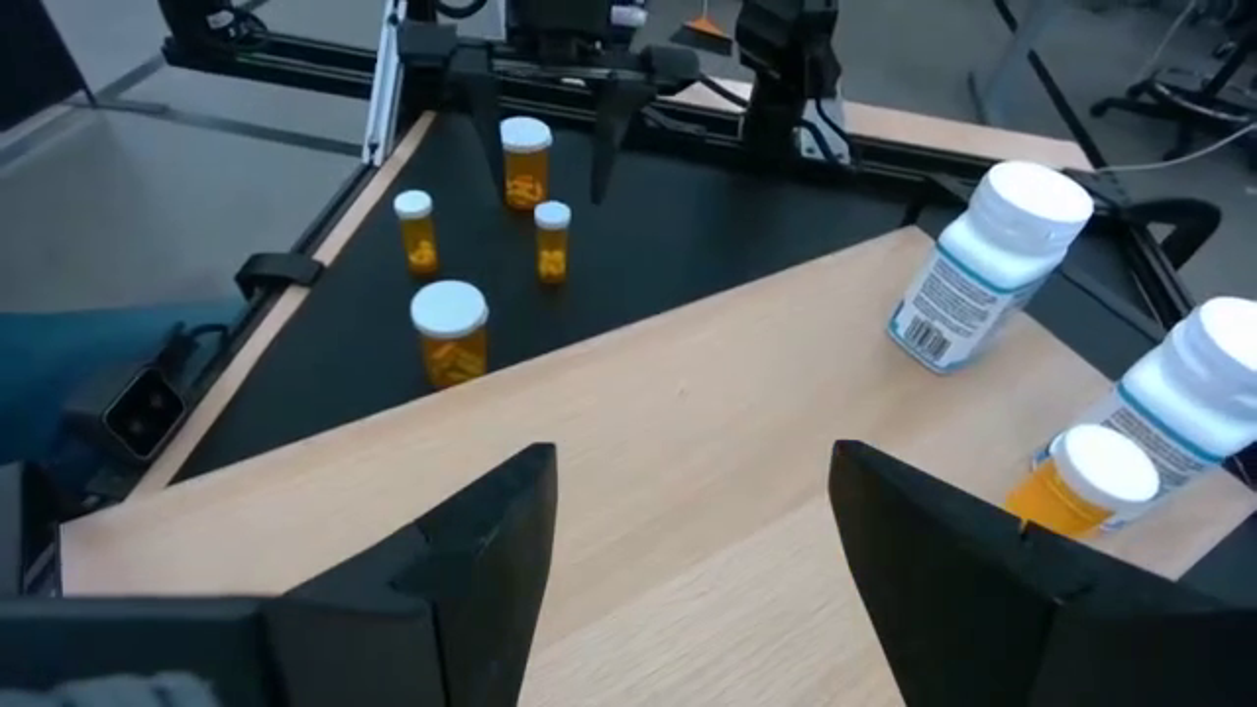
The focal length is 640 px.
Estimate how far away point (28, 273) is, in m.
1.595
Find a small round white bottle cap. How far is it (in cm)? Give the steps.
Position in the image: (446, 305)
Edges: (411, 310), (488, 310)
Size in the image = 488 - 411 = 77 px
Real size ~ 4.6 cm
Distance = focal length * real size / size in the image = 640 * 4.6 / 77 = 38.2 cm
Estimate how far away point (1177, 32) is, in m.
3.040
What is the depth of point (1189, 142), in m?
2.595
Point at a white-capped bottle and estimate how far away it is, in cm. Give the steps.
Position in the image: (1002, 248)
Edges: (943, 231), (1029, 296)
Size in the image = sqrt((1029 - 943)**2 + (296 - 231)**2) = 108 px
Real size ~ 4.2 cm
Distance = focal length * real size / size in the image = 640 * 4.2 / 108 = 24.9 cm
